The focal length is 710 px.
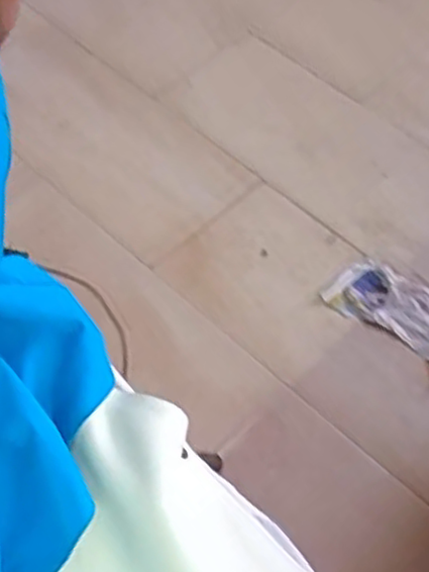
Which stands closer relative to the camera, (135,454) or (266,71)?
(135,454)

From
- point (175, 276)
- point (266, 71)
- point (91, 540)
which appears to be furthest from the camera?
point (266, 71)

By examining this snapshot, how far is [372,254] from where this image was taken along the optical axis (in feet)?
4.238

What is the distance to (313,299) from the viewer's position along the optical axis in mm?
1233

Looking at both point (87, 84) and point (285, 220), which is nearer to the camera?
point (285, 220)

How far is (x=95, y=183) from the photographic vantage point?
4.362ft

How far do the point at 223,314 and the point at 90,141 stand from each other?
455 millimetres

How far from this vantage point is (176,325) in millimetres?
1198

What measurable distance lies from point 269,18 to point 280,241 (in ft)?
1.959

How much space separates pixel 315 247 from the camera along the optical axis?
1.293 m

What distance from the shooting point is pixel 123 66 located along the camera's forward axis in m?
1.519

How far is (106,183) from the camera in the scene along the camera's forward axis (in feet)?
4.361

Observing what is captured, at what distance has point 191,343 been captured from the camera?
1.187m

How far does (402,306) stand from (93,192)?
1.910 feet

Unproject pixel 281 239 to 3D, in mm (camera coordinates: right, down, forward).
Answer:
(117, -80, 1299)

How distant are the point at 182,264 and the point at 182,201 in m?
0.153

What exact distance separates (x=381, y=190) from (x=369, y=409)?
1.495ft

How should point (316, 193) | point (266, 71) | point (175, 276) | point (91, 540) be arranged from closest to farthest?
point (91, 540) → point (175, 276) → point (316, 193) → point (266, 71)

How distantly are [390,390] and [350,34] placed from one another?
0.871 m

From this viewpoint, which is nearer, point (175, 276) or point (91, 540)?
point (91, 540)

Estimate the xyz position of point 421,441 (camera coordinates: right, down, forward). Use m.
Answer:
(0.317, 0.241, 1.103)

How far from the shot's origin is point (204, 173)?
137.3cm

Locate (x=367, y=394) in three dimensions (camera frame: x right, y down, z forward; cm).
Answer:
(24.3, 17.5, 114.2)
